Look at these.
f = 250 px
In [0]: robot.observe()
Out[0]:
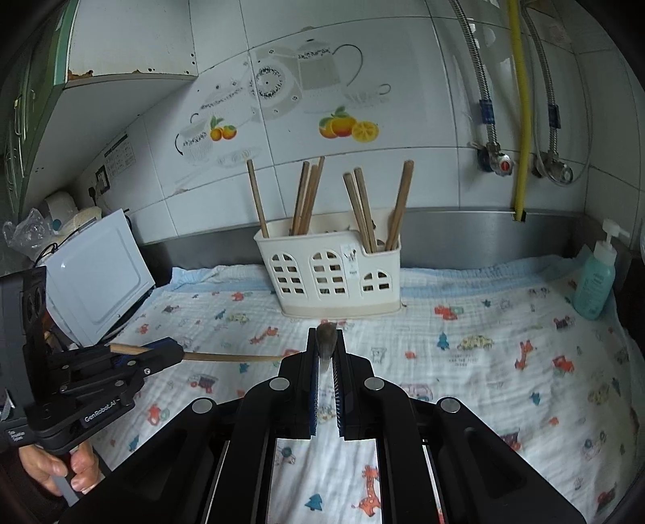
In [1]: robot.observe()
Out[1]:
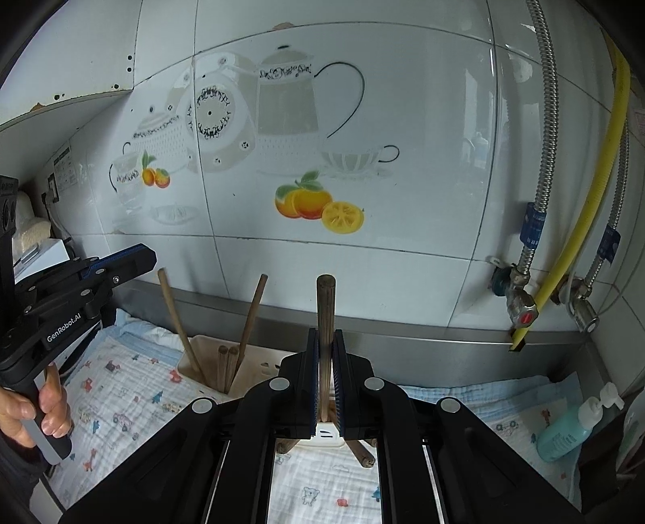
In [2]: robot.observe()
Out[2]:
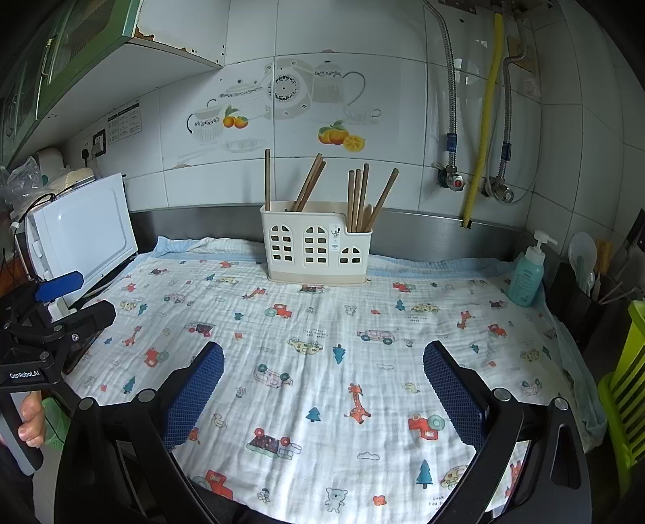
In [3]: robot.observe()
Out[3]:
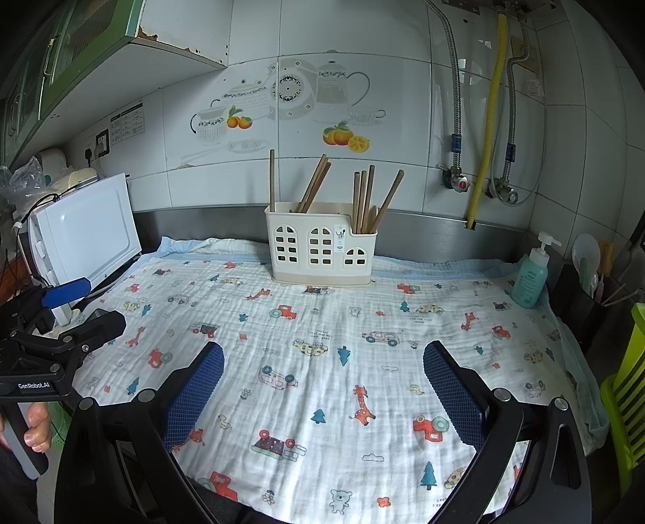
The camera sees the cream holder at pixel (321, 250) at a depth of 43 centimetres.
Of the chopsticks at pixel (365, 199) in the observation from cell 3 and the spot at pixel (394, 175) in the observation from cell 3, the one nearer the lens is the chopsticks at pixel (365, 199) in the observation from cell 3.
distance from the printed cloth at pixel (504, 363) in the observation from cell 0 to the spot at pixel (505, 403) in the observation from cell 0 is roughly 6 centimetres
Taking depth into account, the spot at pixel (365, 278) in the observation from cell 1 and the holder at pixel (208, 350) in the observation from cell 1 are 21 centimetres apart.
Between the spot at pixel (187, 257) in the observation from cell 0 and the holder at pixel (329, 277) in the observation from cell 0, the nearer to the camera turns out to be the holder at pixel (329, 277) in the observation from cell 0.
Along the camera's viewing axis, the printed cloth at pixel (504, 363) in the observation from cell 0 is 23 centimetres out.
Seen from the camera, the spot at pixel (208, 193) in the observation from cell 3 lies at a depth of 57 centimetres.
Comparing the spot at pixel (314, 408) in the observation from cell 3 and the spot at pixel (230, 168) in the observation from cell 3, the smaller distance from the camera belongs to the spot at pixel (314, 408) in the observation from cell 3.
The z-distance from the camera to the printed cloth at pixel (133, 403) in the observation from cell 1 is 30 centimetres.
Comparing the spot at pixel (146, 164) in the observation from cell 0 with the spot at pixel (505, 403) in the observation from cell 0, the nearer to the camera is the spot at pixel (505, 403) in the observation from cell 0.
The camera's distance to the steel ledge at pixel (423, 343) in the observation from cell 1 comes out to 30 centimetres.
